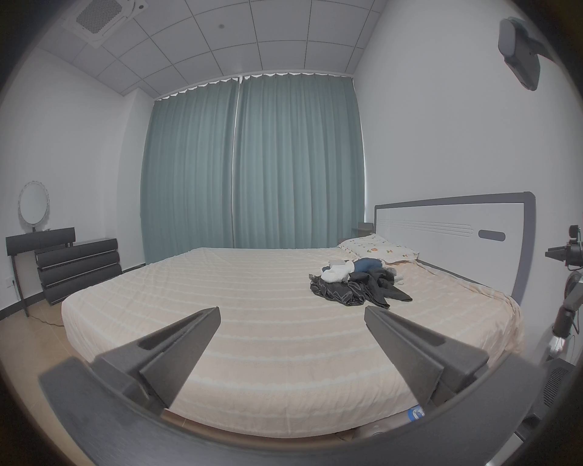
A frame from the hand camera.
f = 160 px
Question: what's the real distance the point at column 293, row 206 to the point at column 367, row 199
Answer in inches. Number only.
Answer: 36.9

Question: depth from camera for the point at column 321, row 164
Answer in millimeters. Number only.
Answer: 1866

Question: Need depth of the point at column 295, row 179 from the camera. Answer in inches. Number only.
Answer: 74.2

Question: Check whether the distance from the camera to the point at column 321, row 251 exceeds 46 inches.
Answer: yes

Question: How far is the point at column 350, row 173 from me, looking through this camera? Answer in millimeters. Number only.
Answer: 1891

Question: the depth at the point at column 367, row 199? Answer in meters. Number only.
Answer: 1.848

